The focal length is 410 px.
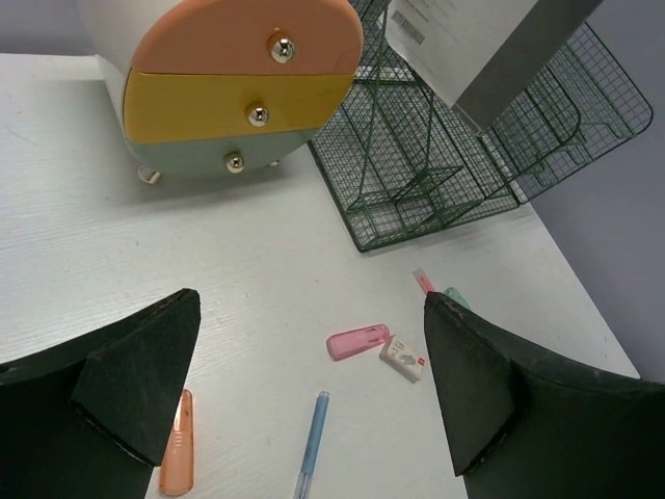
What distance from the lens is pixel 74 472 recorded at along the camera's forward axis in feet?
0.26

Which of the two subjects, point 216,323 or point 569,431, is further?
point 216,323

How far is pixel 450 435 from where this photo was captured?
118mm

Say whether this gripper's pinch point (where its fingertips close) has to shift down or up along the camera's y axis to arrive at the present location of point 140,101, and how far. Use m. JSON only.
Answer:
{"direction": "up", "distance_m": 0.138}

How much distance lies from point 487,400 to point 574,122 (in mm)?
801

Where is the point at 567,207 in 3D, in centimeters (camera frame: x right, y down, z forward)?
(46.8, -8.9, 77.9)

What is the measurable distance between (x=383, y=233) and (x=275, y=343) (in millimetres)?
230

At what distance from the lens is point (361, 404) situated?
456 mm

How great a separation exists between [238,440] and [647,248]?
0.73m

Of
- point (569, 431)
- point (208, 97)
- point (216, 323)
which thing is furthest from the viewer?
point (216, 323)

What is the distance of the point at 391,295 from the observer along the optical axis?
540mm

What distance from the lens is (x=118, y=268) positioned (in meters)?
0.41

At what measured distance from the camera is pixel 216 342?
41.7 cm

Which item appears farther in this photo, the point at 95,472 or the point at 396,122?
the point at 396,122

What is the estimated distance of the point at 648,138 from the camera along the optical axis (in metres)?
0.66

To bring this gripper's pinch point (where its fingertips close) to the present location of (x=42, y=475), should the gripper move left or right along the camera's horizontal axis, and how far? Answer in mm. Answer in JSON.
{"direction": "left", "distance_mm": 45}

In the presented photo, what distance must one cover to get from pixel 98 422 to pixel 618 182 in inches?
33.48

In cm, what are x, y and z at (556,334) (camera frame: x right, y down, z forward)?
(37.4, 13.0, 65.4)

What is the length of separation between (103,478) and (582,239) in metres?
0.87

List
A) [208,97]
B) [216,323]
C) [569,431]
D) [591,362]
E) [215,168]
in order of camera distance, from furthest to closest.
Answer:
[591,362] → [215,168] → [216,323] → [208,97] → [569,431]

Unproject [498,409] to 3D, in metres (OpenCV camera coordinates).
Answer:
(0.036, 0.033, 0.085)

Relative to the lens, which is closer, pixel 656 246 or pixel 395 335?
pixel 395 335

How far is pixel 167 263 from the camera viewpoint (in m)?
0.43

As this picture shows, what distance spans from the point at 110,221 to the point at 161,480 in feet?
0.83

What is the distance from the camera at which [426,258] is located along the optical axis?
60.0 cm

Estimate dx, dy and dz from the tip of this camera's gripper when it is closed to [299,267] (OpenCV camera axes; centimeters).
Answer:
(-2.5, 0.1, 34.9)

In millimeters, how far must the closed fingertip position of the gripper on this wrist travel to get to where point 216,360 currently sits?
293
